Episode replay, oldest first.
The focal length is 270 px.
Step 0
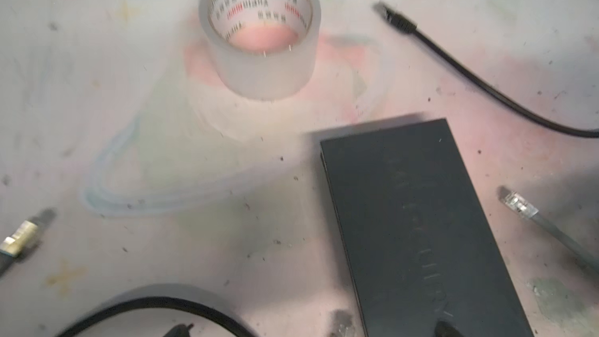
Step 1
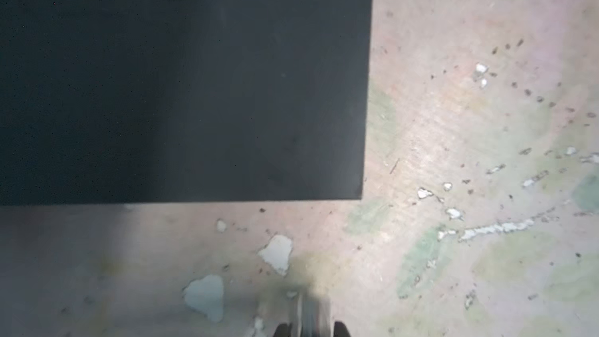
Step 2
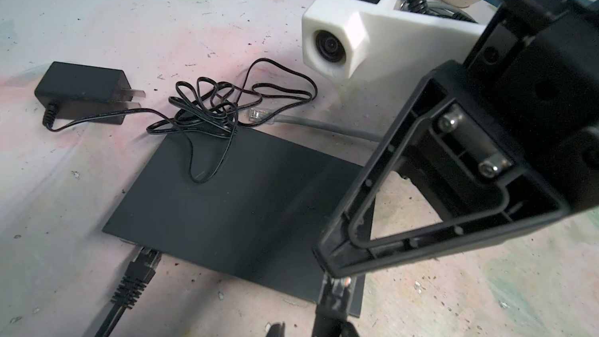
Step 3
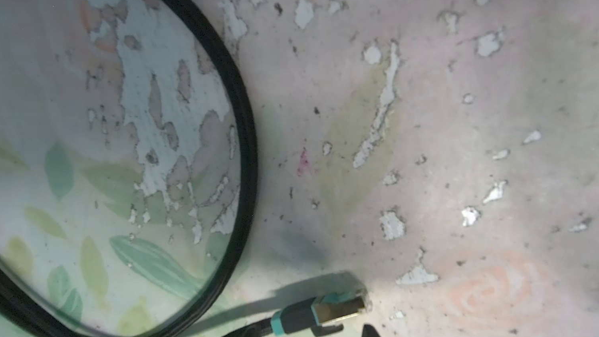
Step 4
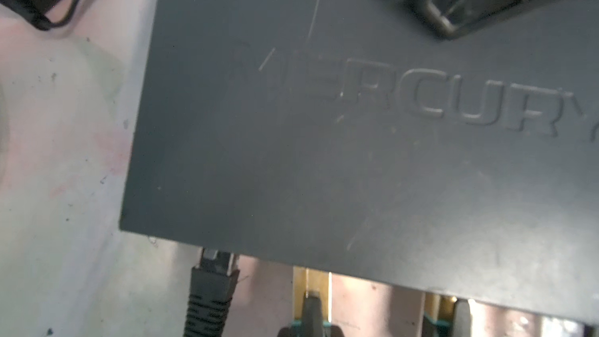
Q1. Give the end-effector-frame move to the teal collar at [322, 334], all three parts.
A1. 0.5 centimeters to the right / 1.2 centimeters up / 0.9 centimeters back.

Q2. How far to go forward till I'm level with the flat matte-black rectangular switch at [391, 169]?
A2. 0.7 centimeters.

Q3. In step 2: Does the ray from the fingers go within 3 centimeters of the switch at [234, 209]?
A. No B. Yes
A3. A.

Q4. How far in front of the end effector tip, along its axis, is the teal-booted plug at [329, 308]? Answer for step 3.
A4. 2.0 centimeters.

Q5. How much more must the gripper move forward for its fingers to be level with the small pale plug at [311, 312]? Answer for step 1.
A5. 1.9 centimeters.

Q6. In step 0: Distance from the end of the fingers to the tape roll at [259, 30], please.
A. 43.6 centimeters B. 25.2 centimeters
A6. B.

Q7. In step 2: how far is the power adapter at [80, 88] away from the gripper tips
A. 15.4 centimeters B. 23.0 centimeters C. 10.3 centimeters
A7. B.

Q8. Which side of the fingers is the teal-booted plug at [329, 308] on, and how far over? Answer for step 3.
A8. 1.0 centimeters to the right.

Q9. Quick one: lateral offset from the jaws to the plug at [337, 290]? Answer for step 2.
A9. 1.1 centimeters to the right.

